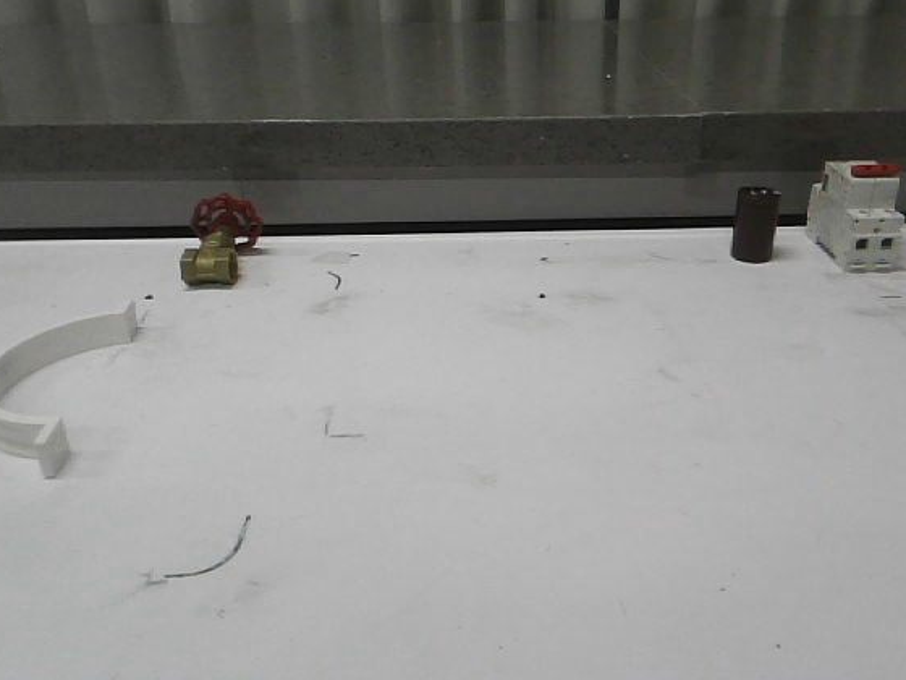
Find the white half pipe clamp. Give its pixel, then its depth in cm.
(47, 442), 37.1 cm
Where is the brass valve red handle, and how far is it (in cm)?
(222, 219), 60.0 cm
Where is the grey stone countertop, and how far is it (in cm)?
(60, 99), 128.9 cm
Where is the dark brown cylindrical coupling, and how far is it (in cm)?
(754, 225), 57.7 cm
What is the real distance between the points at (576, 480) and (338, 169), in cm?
36.2
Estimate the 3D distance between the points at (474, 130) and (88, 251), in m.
0.324
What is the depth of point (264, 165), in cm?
63.2
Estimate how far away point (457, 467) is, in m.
0.381
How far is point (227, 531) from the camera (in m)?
0.341
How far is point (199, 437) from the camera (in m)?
0.403
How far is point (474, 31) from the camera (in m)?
1.228
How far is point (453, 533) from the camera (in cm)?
33.9
